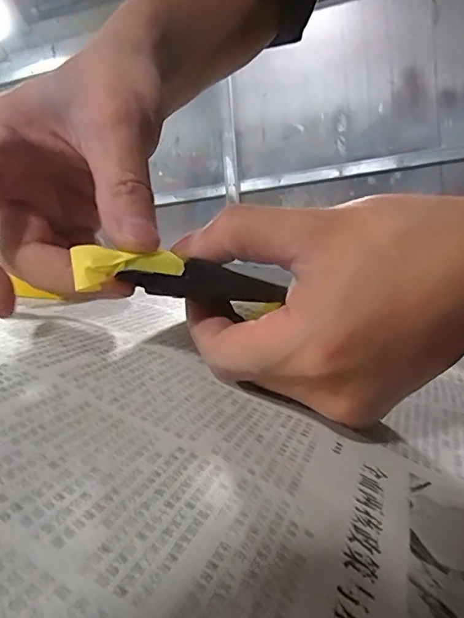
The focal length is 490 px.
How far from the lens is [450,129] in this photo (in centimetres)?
218.4

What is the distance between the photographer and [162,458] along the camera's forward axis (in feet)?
0.42

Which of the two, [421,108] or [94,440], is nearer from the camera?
[94,440]

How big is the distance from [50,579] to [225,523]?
0.132 feet

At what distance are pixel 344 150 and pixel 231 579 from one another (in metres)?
2.43

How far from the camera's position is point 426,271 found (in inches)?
6.34

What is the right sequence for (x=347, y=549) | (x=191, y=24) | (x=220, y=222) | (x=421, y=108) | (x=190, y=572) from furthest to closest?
1. (x=421, y=108)
2. (x=191, y=24)
3. (x=220, y=222)
4. (x=347, y=549)
5. (x=190, y=572)

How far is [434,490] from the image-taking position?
0.531 feet

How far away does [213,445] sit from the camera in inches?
5.59

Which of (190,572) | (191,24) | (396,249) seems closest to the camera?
(190,572)

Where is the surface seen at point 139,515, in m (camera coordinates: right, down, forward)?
(-0.020, 0.045, 0.107)

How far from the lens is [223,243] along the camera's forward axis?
0.605 ft

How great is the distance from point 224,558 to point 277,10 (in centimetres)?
36.2

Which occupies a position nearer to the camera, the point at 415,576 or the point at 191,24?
the point at 415,576

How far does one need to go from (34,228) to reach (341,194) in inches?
89.13

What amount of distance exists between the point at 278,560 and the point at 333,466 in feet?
0.17

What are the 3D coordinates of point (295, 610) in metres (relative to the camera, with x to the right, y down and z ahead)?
(0.012, 0.059, 0.095)

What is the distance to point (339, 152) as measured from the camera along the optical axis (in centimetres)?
233.3

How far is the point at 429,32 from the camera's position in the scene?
2162mm

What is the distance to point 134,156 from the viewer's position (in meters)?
0.19

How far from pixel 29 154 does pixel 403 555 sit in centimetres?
19.4

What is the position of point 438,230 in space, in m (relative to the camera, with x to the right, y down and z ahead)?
(0.069, -0.026, 0.164)

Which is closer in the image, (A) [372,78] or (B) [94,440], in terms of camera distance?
(B) [94,440]
